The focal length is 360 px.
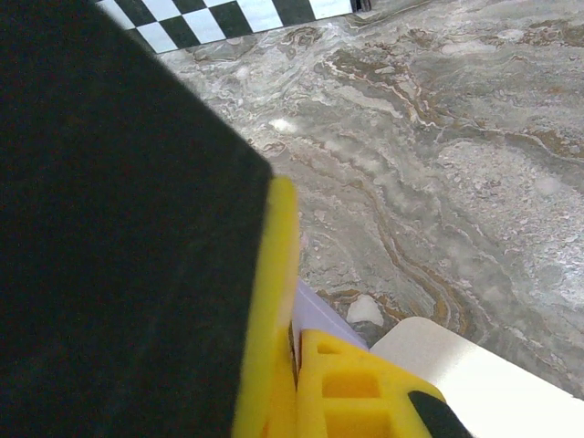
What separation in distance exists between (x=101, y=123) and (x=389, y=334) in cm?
19.0

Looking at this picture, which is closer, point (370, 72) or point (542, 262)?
point (542, 262)

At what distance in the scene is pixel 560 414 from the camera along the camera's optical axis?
14.8cm

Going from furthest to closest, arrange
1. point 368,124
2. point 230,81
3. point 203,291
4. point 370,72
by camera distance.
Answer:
1. point 230,81
2. point 370,72
3. point 368,124
4. point 203,291

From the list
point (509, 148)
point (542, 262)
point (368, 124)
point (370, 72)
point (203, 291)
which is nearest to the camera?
point (203, 291)

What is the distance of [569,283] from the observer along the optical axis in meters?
0.18

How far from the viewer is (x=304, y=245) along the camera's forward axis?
0.25 metres

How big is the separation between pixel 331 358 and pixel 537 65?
269mm

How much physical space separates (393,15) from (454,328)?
288 millimetres

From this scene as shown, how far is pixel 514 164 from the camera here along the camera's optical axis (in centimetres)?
21.7

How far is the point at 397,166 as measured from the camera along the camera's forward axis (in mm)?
249

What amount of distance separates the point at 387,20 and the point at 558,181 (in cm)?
21.8

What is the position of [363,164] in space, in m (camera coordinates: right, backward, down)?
(0.051, -0.260, -0.040)

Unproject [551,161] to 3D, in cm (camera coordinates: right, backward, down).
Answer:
(15.3, -20.9, -3.5)

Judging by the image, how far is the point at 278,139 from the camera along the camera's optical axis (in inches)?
12.14

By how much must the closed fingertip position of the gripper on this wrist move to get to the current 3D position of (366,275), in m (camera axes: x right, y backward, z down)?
(0.044, -0.126, -0.001)

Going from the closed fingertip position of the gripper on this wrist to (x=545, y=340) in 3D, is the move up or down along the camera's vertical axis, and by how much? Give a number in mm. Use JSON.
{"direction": "down", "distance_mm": 23}

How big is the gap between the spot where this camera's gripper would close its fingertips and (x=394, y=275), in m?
0.13

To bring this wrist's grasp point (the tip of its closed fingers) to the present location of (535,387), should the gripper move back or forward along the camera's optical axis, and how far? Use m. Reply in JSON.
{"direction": "forward", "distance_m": 0.062}

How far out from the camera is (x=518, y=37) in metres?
0.26

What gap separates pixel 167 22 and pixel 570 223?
457 millimetres

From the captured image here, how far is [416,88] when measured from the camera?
0.906ft

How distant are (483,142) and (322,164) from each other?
111 mm

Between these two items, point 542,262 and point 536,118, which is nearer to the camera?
point 542,262

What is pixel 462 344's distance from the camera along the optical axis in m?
0.17

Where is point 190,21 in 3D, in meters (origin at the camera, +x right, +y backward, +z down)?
(-0.123, -0.422, -0.236)

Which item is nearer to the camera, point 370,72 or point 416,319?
point 416,319
